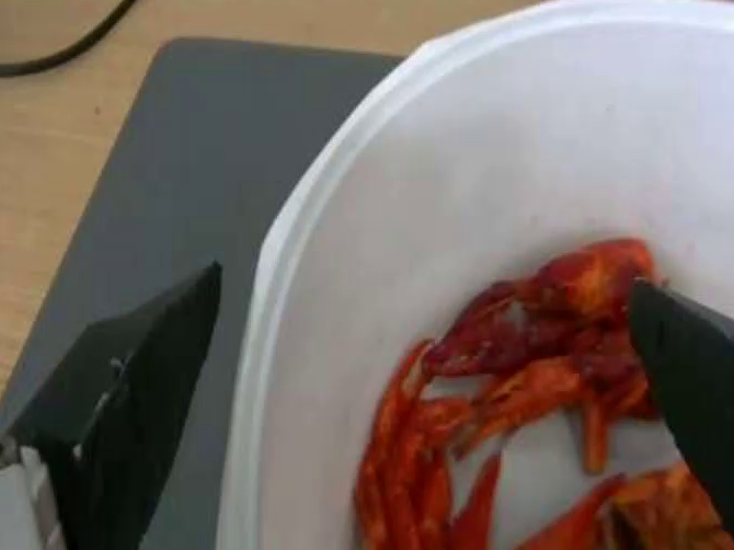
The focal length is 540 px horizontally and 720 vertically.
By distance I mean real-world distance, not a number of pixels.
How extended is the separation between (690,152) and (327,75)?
0.19m

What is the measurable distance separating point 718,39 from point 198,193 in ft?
0.71

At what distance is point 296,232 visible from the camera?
0.430ft

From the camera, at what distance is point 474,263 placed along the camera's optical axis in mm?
200

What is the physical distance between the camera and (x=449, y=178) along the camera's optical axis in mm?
179

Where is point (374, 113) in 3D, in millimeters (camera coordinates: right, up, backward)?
(2, 34, -153)

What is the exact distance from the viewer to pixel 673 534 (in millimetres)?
152

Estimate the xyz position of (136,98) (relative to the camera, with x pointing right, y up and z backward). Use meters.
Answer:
(-0.127, 0.074, -0.302)

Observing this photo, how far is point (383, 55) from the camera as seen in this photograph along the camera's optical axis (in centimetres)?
31.4

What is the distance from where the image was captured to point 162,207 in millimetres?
261

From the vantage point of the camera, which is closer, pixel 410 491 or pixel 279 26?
pixel 410 491

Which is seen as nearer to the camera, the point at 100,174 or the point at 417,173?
the point at 417,173

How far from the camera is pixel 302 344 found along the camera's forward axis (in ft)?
0.45

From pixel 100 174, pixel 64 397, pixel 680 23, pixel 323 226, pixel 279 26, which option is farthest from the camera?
pixel 279 26

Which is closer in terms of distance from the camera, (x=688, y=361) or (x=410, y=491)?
(x=688, y=361)

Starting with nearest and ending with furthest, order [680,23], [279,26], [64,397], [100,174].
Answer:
[64,397]
[680,23]
[100,174]
[279,26]

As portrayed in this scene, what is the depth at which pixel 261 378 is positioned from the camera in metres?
0.11

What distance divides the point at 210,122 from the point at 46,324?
111mm

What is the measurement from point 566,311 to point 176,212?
0.586 feet

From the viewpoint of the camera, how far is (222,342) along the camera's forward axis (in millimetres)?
223

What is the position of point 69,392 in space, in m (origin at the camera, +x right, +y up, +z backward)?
(-0.049, -0.014, -0.088)

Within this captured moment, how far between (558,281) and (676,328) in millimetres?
93

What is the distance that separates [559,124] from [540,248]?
3.7 centimetres
